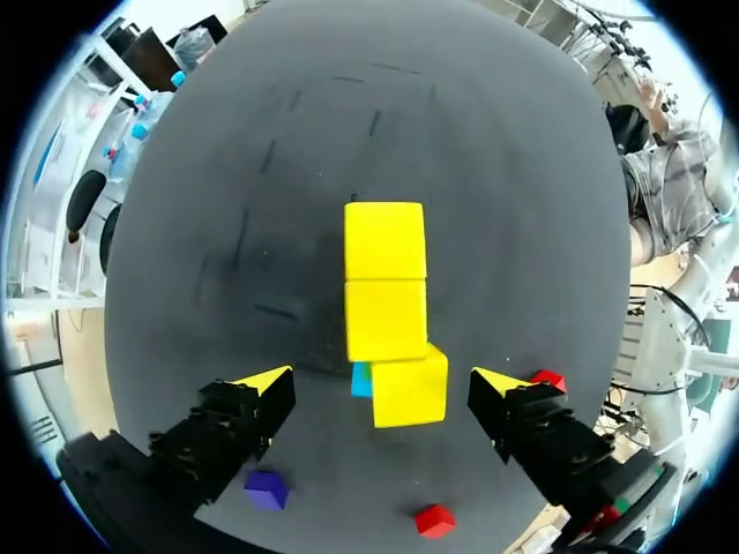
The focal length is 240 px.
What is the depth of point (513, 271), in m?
0.19
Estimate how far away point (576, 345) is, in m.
0.19
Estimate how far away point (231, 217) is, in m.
0.17
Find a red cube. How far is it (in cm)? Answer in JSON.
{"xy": [545, 375], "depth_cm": 17.9}
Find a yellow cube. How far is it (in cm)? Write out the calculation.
Position in the image: (386, 311)
Edge pixels: (345, 320), (425, 320)
Size in the image = 425 - 345 = 80 px
True size ≈ 3.0 cm
Distance = focal length · true size / size in the image = 240 · 3.0 / 80 = 9.0 cm
